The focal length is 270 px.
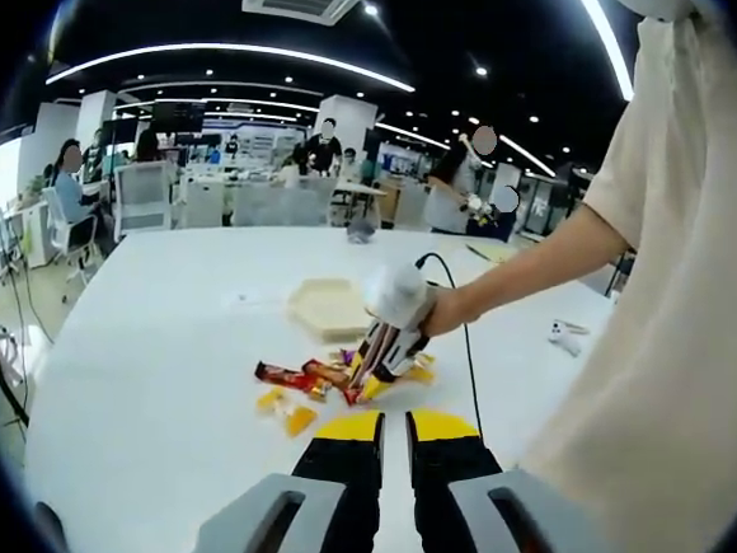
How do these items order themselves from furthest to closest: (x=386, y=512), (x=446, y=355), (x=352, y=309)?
1. (x=352, y=309)
2. (x=446, y=355)
3. (x=386, y=512)

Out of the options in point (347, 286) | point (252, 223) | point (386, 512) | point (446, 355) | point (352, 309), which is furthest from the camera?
point (252, 223)

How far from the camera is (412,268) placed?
0.286 metres

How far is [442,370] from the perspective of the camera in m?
0.473

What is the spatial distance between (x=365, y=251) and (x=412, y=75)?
430.6 centimetres

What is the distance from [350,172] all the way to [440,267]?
10.794 ft

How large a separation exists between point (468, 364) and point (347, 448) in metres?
0.492

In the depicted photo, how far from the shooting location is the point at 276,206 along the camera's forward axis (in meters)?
1.186

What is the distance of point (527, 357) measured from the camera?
0.546 metres

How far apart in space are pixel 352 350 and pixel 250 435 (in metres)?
0.240

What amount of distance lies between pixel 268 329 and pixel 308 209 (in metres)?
0.909

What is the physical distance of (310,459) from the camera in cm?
6.6

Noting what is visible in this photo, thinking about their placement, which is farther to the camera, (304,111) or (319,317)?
(304,111)

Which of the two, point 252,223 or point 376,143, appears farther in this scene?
point 376,143

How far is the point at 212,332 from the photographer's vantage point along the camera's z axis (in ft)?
1.453

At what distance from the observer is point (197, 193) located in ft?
7.060

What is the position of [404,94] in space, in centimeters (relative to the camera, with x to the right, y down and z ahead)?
(65.7, -370.3, 454.0)

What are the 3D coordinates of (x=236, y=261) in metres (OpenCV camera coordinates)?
(-0.395, -0.047, 0.739)

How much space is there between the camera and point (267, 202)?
1157mm

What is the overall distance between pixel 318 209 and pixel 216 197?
1.613 metres

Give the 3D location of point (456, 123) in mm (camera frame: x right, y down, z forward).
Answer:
(1932, -3492, 5179)

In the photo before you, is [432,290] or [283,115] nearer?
[432,290]

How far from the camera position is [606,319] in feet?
2.886
